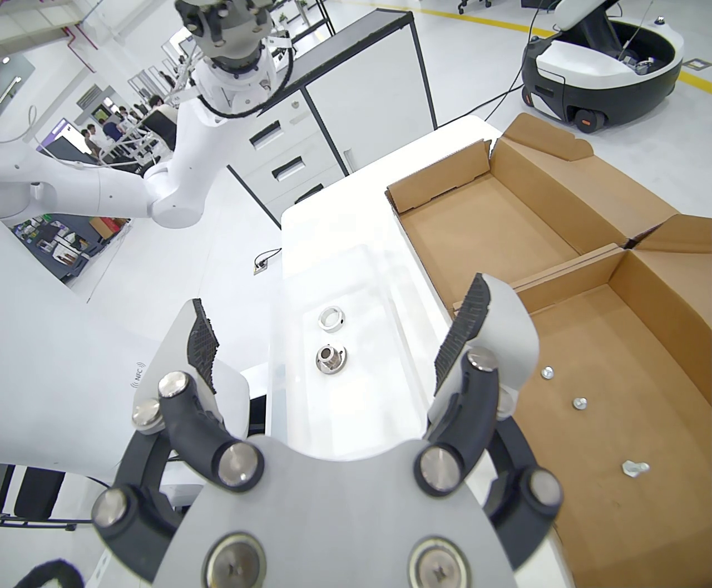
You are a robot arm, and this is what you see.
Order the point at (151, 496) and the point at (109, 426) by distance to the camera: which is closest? the point at (151, 496)
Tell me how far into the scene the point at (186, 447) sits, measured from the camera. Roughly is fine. 6 centimetres
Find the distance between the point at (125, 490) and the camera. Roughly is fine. 6 centimetres
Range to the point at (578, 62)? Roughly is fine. 117 centimetres
